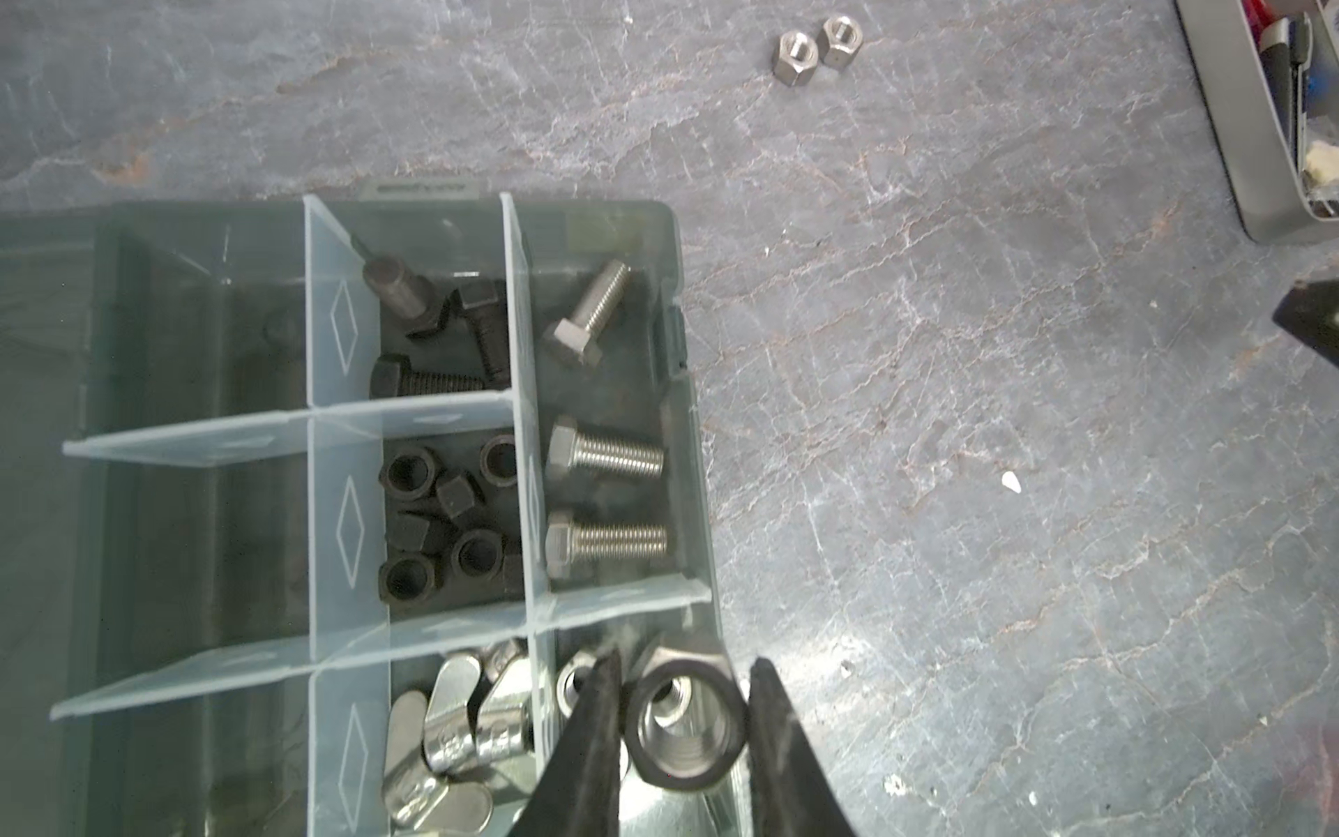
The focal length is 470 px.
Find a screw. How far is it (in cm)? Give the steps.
Pixel: (574, 448)
Edge pixels: (549, 447), (659, 447)
Size in the image = 659 - 549 = 110 px
True size ≈ 4.8 cm
Distance from the camera = focal length × true size / size in the image = 470 × 4.8 / 110 = 20.5 cm
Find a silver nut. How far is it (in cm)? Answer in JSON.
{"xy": [797, 50], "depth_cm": 27.6}
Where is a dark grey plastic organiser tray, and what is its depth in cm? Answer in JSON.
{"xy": [239, 640], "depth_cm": 18.2}
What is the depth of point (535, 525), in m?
0.170
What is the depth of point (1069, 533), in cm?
26.2
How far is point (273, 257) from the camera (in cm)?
19.2
